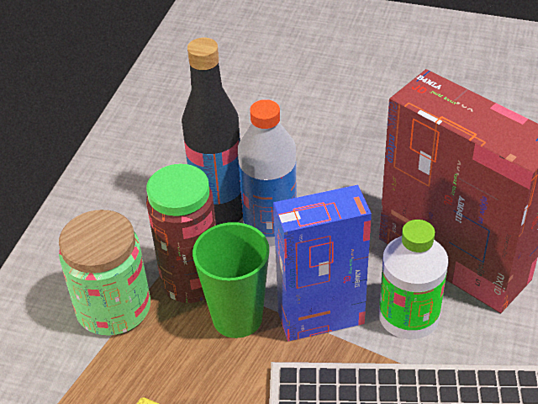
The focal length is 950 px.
Operator: The cup at (233,260) — real length? Give it in inches.
Robot: approximately 4.6 in
Operator: If I'm looking through this camera, how far away is the box at (322,261)? Give it in inches.
Robot: approximately 35.0 in
Operator: Hey, how wide's the box at (322,261)? Give it in inches.
Robot: approximately 3.4 in
Operator: The bottle at (266,167) — depth? Give it in inches.
Robot: approximately 38.2 in
